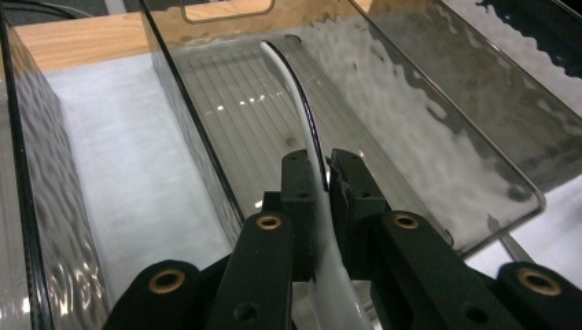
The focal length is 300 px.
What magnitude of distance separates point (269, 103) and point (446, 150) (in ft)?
0.476

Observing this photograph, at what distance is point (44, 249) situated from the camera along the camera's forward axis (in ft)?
0.353

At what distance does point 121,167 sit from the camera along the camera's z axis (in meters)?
0.208

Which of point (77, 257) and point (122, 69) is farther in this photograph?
point (122, 69)

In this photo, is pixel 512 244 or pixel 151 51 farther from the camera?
pixel 151 51

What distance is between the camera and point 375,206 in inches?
3.02

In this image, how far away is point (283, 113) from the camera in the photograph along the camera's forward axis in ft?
0.847

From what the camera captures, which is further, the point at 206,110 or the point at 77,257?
the point at 206,110

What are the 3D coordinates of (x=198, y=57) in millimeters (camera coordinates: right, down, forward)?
(-87, -101, 277)

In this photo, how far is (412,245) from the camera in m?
0.063

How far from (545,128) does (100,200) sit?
0.321 meters

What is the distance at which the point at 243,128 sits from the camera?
0.242 metres

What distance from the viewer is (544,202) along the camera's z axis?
6.13 inches

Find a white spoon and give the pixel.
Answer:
(302,124)

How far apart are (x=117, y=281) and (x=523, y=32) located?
45.9cm

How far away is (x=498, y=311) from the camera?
0.155 feet

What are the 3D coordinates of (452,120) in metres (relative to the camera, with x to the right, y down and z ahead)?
(0.104, -0.029, 0.192)

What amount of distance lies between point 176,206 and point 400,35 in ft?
0.899
